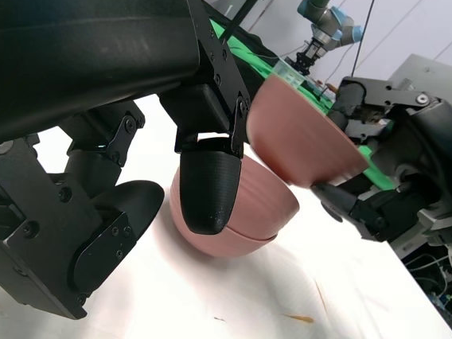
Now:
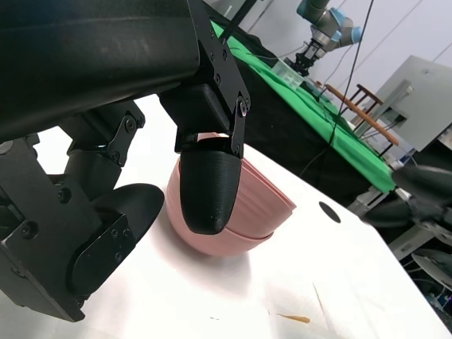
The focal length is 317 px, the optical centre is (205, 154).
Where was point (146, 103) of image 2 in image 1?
[145, 103]
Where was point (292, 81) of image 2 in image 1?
[293, 80]
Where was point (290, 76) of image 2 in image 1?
[291, 76]
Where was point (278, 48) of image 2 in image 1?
[278, 48]
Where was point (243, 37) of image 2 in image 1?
[244, 37]
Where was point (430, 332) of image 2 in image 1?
[434, 331]
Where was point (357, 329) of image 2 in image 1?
[361, 329]
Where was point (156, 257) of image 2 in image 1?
[160, 258]
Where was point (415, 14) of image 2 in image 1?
[416, 13]
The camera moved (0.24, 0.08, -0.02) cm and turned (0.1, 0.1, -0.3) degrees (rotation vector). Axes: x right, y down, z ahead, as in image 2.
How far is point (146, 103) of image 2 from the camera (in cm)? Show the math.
In image 1: (145, 103)
Lens distortion: small
With the camera's turn undone = (145, 103) rotated by (-0.1, -0.1, 0.3) degrees = (145, 103)
Parallax in x = 145 − 146 = -1 px, too small to triangulate
Depth ≈ 52.2 cm
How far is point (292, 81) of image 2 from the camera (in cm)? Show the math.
In image 1: (293, 80)
Lens distortion: small
With the camera's turn undone = (293, 80) rotated by (-0.1, -0.1, 0.3) degrees = (293, 81)
Parallax in x = 293 − 292 = 1 px, too small to triangulate
Depth ≈ 110.2 cm
